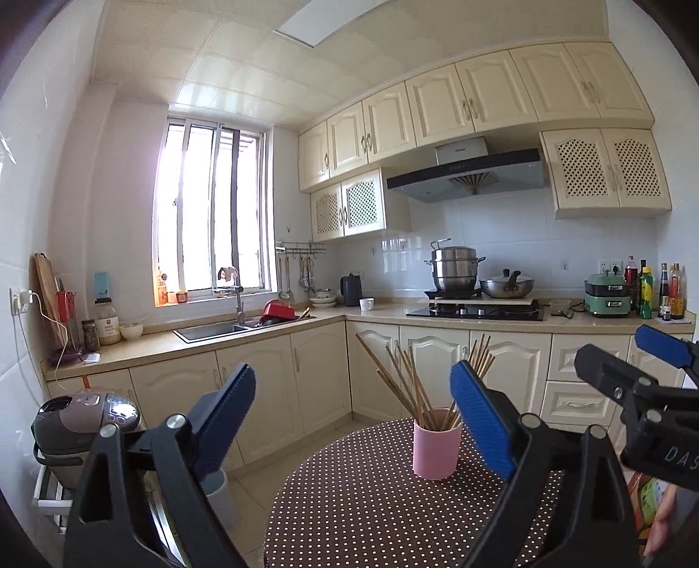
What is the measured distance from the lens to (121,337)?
1.040 metres

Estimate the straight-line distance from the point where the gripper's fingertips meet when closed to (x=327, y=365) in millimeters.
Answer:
1438

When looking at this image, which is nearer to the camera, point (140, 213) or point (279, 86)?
point (140, 213)

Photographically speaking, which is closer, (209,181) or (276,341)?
(276,341)

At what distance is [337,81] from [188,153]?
3.586 ft

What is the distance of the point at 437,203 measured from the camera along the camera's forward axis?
5.382ft

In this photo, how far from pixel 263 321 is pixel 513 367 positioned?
1.345 m

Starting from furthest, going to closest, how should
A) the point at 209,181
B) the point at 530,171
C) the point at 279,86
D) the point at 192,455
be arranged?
the point at 209,181 → the point at 279,86 → the point at 530,171 → the point at 192,455

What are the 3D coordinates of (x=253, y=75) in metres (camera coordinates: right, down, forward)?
(-0.587, -1.299, 1.136)

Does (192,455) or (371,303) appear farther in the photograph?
(371,303)

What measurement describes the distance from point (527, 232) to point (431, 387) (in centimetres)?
102.8

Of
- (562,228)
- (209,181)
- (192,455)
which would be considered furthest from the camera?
(209,181)

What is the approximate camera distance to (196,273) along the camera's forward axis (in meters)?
1.521

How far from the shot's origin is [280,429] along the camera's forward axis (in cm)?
127.0

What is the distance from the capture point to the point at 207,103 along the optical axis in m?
1.281

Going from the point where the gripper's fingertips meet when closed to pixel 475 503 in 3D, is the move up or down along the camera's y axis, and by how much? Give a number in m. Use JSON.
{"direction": "down", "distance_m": 0.280}

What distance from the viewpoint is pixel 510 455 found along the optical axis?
0.208 ft

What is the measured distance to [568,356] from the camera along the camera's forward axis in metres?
0.802

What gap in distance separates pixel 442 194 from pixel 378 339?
0.941 metres

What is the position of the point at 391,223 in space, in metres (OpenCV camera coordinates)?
(0.250, -0.435, 1.645)

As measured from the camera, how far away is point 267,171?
1.825 metres

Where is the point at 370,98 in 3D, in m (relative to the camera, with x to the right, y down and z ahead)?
(0.127, -1.285, 1.434)

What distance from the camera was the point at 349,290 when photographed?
193.4cm

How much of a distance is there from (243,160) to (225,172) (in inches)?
8.19

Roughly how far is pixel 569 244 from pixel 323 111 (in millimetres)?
1881

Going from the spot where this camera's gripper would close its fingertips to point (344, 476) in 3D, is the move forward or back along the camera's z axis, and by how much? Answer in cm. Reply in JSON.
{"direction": "forward", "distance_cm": 26.9}

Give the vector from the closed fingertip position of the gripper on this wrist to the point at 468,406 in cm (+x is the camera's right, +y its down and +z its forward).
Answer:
(5.0, 1.3, -3.2)
